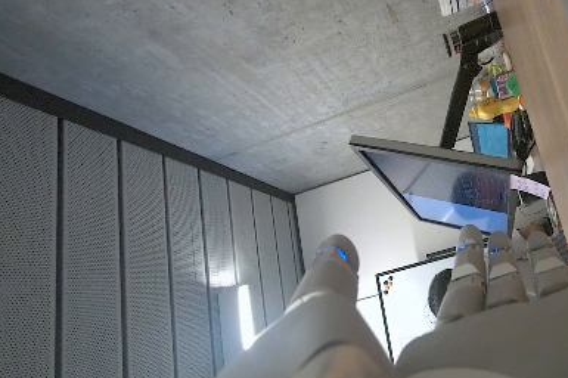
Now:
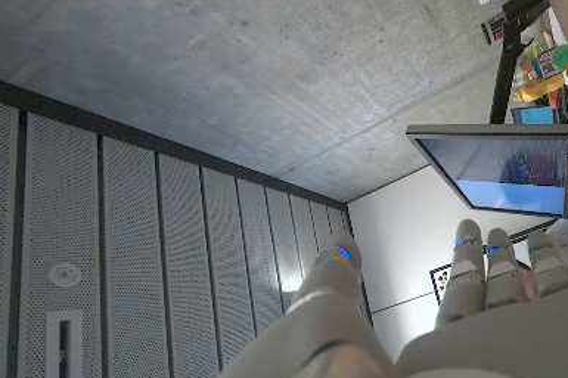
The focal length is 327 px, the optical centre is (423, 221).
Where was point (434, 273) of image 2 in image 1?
[380, 277]
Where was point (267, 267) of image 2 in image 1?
[194, 260]
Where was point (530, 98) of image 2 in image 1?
[485, 116]
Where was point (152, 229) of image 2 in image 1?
[47, 209]
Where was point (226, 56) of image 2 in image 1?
[156, 23]
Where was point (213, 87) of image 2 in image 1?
[138, 55]
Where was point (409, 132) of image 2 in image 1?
[355, 143]
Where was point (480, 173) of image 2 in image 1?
[427, 190]
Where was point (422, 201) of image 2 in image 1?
[375, 201]
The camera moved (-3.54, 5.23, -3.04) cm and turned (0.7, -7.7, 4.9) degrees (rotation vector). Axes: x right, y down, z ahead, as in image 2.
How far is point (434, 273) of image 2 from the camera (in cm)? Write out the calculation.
In image 1: (380, 277)
Lens distortion: small
With the camera's turn undone = (380, 277) rotated by (-0.7, 7.7, -4.9) degrees = (429, 282)
Disparity in y = 282 − 273 = 9 px, too small to triangulate
Depth ≈ 207.0 cm
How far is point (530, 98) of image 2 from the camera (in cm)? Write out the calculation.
In image 1: (485, 116)
Lens distortion: small, but non-square pixels can throw off triangulation
Depth ≈ 128.6 cm
